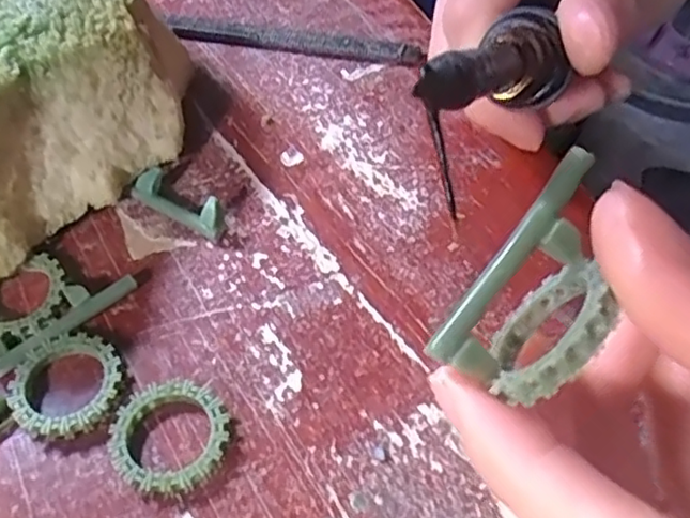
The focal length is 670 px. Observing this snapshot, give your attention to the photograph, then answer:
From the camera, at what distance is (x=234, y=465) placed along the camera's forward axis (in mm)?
148

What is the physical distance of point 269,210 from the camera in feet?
0.633

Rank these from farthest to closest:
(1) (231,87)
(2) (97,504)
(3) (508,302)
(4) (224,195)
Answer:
(1) (231,87), (4) (224,195), (3) (508,302), (2) (97,504)

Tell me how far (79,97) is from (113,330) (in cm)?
6.3

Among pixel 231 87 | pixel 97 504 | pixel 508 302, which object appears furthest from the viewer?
pixel 231 87

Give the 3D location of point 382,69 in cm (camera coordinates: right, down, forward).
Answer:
(1.3, -6.4, 22.9)

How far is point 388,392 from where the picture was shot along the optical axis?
0.158 meters

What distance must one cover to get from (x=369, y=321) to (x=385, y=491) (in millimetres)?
42

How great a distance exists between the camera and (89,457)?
0.490 feet

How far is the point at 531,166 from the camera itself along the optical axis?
200 millimetres

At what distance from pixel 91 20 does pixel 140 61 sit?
0.016m

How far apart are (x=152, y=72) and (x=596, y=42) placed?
0.116 meters

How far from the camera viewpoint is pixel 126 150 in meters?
0.187

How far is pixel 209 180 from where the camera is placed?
0.658 ft

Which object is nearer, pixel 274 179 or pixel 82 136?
pixel 82 136

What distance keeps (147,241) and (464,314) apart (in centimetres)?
11.0

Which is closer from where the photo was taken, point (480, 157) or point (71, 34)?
point (71, 34)

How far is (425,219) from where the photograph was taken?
7.46 inches

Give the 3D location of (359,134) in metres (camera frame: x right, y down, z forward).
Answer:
(0.005, -0.039, 0.212)

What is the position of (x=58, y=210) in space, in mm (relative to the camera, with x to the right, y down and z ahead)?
(-78, -13, 180)

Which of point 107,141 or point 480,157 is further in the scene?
point 480,157

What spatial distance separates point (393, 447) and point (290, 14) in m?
0.169

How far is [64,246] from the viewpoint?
186 millimetres
